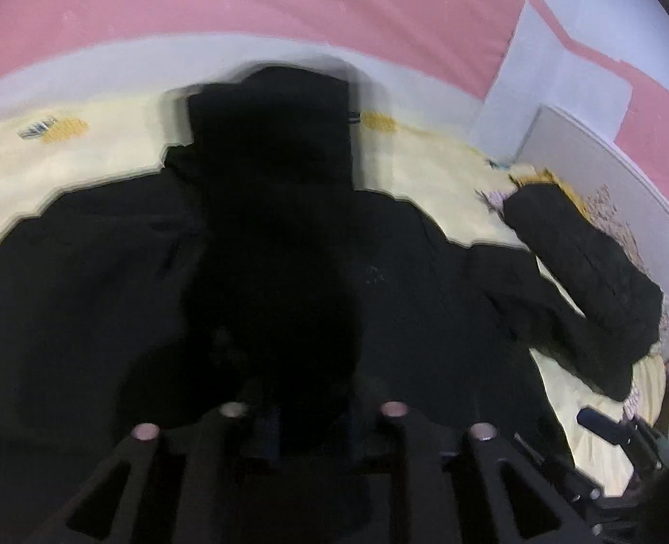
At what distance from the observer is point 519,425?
0.615ft

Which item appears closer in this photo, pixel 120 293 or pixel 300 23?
pixel 120 293

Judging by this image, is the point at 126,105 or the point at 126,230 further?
the point at 126,105

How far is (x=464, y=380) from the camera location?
0.682ft

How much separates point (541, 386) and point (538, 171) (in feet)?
2.949

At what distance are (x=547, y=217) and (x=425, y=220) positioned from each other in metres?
0.358

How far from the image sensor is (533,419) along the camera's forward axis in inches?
7.64

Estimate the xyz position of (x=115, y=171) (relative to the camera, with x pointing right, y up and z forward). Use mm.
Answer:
(-294, 138, 303)

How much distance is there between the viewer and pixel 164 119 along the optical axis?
413mm

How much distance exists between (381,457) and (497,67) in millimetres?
996

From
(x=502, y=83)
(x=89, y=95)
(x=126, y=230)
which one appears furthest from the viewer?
(x=502, y=83)

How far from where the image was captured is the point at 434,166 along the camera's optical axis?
613 millimetres

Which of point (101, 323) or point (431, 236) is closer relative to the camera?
point (101, 323)

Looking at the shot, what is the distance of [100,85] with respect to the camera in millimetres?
368

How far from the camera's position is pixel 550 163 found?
766 millimetres

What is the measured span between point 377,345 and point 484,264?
182 mm

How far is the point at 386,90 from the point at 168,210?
62.6 cm

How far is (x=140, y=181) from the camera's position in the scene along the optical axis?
0.819 ft

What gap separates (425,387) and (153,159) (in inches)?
17.01

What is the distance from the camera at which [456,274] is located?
11.55 inches

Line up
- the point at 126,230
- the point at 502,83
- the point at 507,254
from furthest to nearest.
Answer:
the point at 502,83 → the point at 507,254 → the point at 126,230

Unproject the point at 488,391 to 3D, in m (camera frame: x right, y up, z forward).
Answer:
(0.128, -0.097, 0.206)

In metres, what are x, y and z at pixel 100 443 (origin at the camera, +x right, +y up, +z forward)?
(-0.123, -0.093, 0.101)
